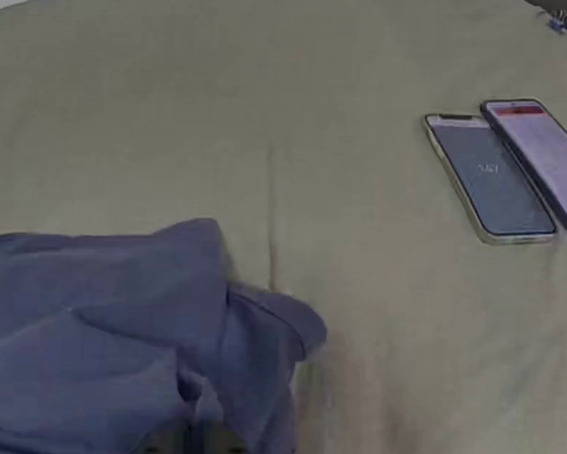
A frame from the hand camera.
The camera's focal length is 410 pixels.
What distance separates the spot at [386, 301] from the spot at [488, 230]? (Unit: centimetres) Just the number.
9.9

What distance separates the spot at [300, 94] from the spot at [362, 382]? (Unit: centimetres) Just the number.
27.2

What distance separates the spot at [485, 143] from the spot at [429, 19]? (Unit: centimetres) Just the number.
30.0

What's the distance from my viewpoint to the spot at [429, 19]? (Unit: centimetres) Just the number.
53.0

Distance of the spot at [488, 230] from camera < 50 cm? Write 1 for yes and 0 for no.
1

